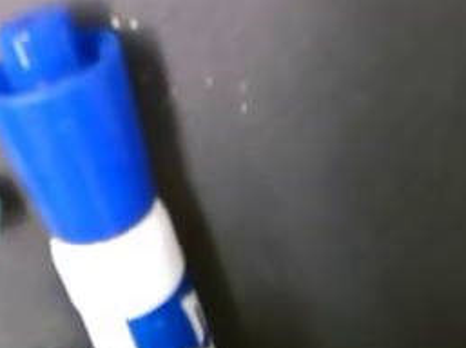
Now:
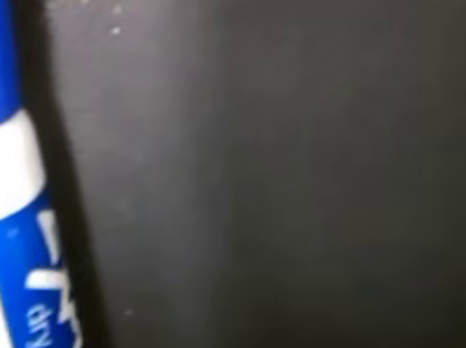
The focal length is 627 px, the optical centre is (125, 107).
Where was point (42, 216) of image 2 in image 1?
[186, 302]
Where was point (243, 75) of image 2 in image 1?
[385, 137]
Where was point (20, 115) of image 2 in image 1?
[156, 208]
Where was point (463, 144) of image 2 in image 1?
out of view
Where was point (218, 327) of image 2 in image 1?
out of view
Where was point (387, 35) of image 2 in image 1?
out of view
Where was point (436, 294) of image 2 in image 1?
out of view
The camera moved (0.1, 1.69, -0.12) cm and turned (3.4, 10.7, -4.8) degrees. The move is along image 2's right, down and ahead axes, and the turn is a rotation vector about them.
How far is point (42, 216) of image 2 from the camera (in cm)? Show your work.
In image 1: (186, 302)
Lens distortion: small
Corrected for the turn = (186, 302) rotated by (-3.4, -10.7, 4.8) degrees = (50, 344)
Parallax in y = 344 - 216 = 128 px
Pixels from centre = 344 - 107 = 237 px
Depth = (focal length * move down - pixels from centre * move ahead) / parallax = (627 * 1.69 - 237 * (-0.12)) / 128 = (1059.63 - (-28.44)) / 128 = 1088.07 / 128 = 8.5 cm
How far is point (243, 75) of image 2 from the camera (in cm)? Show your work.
In image 1: (385, 137)
Lens distortion: small
Corrected for the turn = (385, 137) rotated by (-3.4, -10.7, 4.8) degrees = (253, 188)
Parallax in y = 188 - 75 = 113 px
Pixels from centre = 188 - 107 = 81 px
Depth = (focal length * move down - pixels from centre * move ahead) / parallax = (627 * 1.69 - 81 * (-0.12)) / 113 = (1059.63 - (-9.72)) / 113 = 1069.35 / 113 = 9.5 cm
